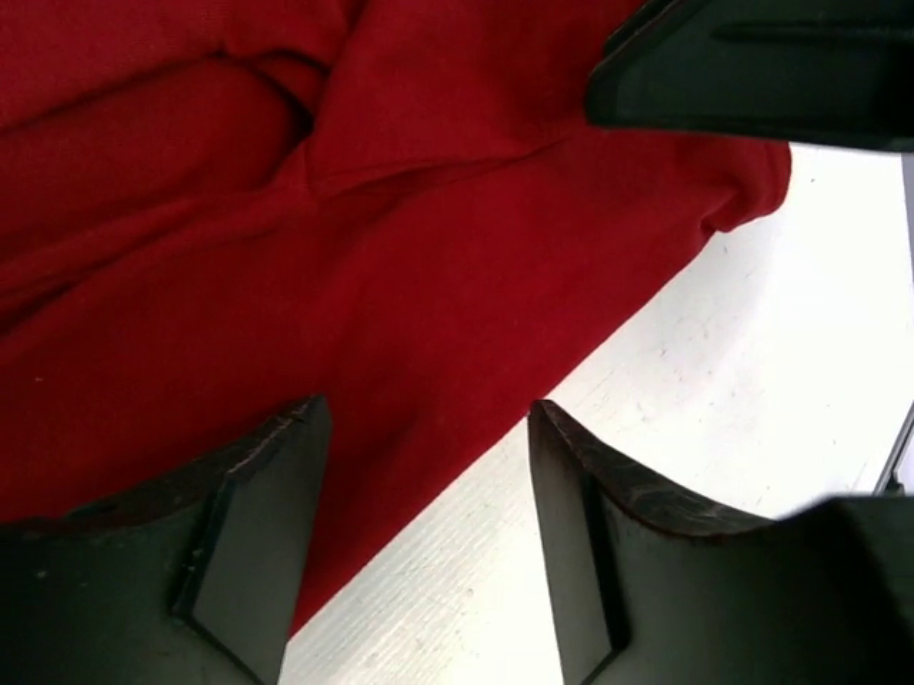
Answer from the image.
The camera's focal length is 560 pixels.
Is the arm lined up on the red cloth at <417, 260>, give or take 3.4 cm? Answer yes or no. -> yes
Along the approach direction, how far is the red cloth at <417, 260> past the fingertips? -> 4.2 cm from the fingertips.
